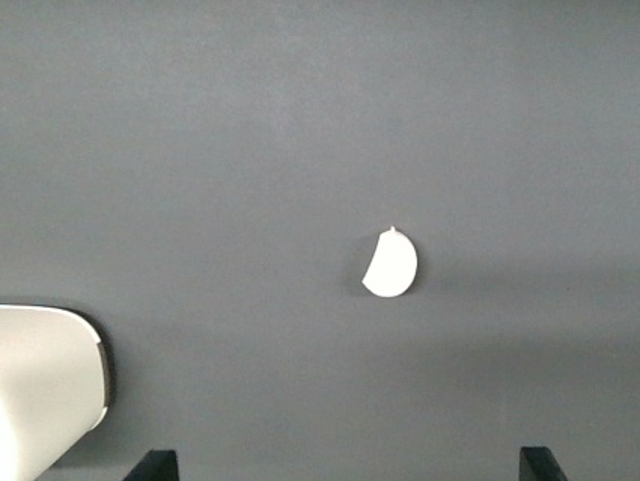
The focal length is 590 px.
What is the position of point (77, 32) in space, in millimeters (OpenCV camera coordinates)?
(-219, -189, 568)

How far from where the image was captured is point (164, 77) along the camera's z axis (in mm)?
564

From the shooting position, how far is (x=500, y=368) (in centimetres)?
56.8

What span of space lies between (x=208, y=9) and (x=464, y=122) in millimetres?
253

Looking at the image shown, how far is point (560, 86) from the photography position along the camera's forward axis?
0.517 m

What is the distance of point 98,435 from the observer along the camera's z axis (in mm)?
637

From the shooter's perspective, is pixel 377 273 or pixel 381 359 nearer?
pixel 377 273

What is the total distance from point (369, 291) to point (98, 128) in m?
0.299

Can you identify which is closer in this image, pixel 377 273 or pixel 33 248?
pixel 377 273

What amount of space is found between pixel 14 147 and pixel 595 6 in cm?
55.5

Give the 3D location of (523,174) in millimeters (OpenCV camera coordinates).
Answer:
(192, -63, 534)

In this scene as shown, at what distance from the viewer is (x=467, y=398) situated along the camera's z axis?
1.897ft

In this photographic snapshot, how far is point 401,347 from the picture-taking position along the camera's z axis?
22.77 inches

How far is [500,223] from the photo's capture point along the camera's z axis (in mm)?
545

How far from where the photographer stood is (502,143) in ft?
1.747

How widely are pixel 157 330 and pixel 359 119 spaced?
11.48 inches

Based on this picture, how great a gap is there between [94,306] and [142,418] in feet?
0.416

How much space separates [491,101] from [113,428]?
507 mm

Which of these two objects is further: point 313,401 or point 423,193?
point 313,401

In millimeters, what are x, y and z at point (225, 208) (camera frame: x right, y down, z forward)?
(-89, -30, 578)

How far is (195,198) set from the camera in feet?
1.902
